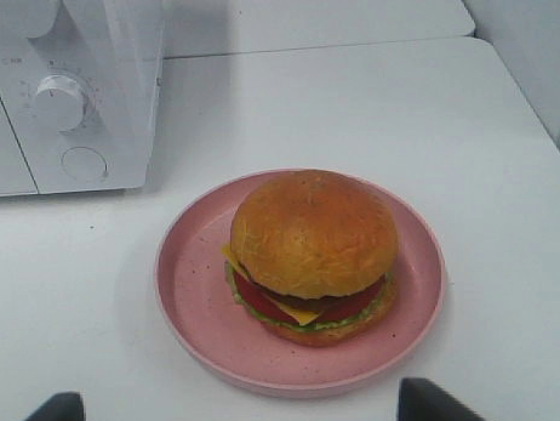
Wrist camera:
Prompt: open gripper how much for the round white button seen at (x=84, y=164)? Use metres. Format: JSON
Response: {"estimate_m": 0.035}

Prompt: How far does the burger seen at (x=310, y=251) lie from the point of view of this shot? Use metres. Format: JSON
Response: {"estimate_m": 0.346}

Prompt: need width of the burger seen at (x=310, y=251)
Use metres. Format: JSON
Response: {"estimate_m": 0.111}

